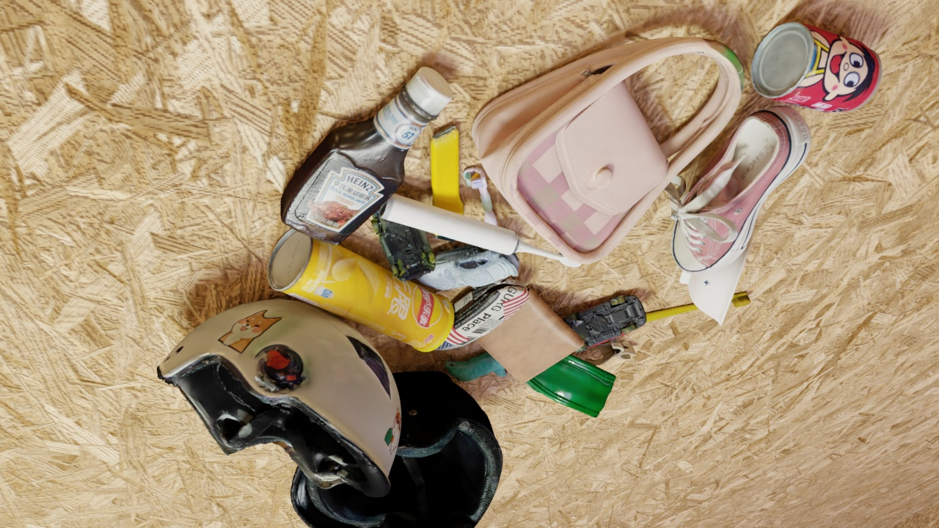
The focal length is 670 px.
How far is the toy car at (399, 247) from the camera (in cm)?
70.1
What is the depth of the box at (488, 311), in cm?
83.6
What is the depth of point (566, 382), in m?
0.92
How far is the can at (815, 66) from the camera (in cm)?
60.4
